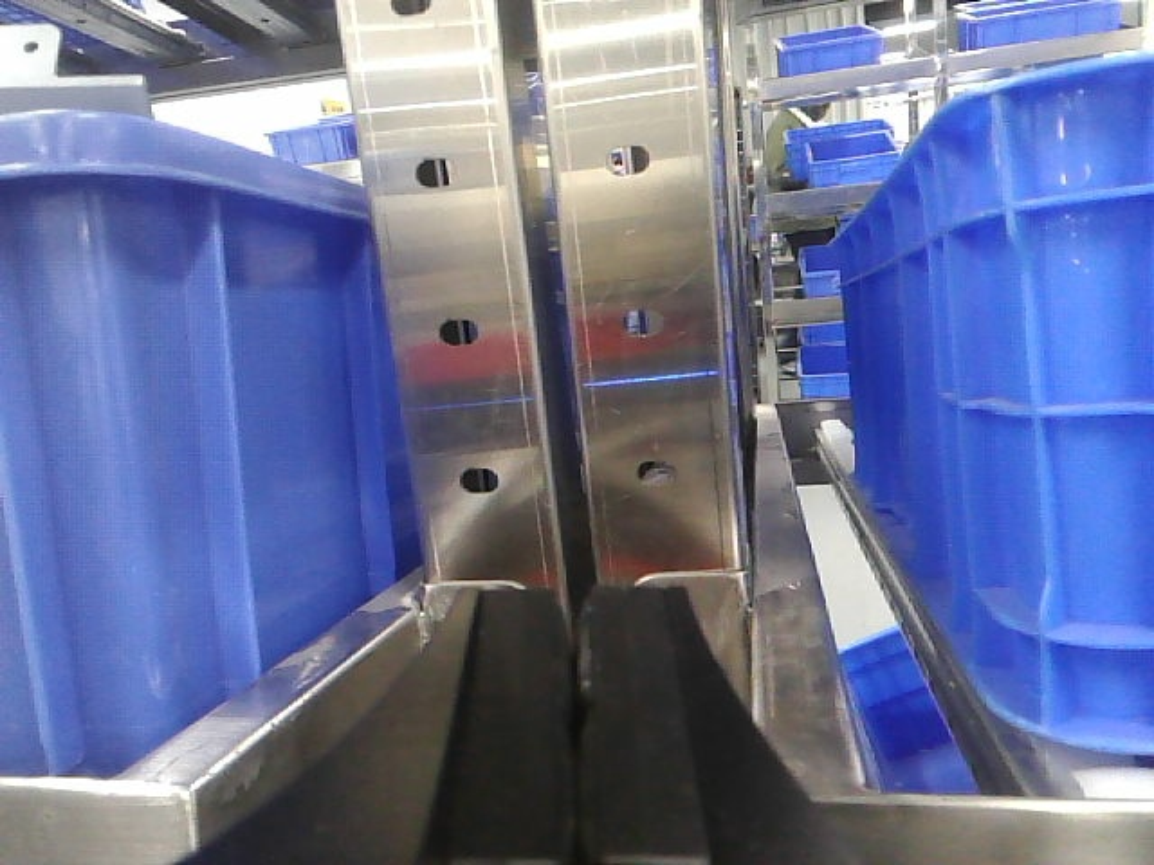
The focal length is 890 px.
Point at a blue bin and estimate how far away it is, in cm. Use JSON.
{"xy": [1003, 391], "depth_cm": 25.0}
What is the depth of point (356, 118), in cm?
30.9
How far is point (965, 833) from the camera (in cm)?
19.2
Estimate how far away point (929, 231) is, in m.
0.277
